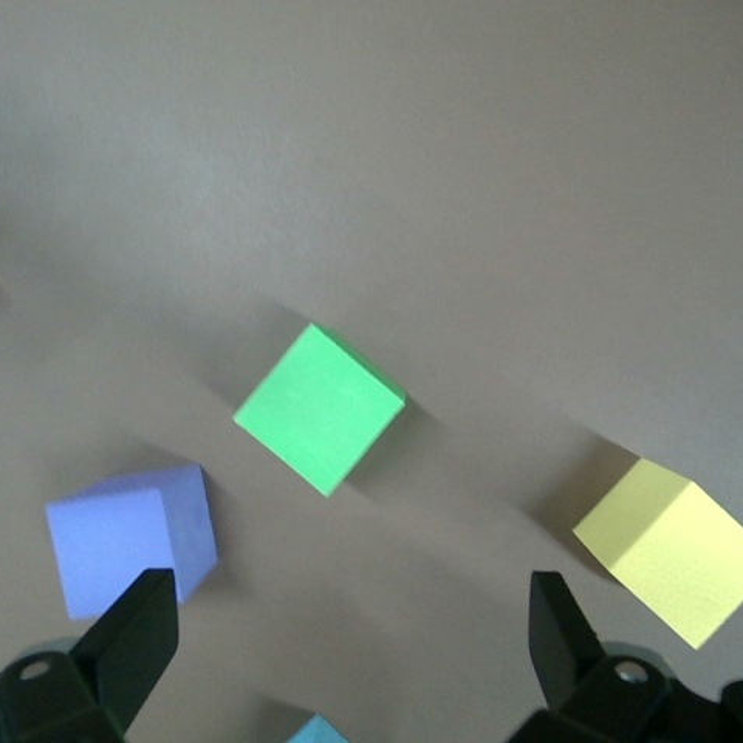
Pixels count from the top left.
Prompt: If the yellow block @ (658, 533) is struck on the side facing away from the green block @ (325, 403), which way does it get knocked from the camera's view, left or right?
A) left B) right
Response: A

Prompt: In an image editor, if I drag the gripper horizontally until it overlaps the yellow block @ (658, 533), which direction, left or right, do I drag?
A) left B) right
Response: B

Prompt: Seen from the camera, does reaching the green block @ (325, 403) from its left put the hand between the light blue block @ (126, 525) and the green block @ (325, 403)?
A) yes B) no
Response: A

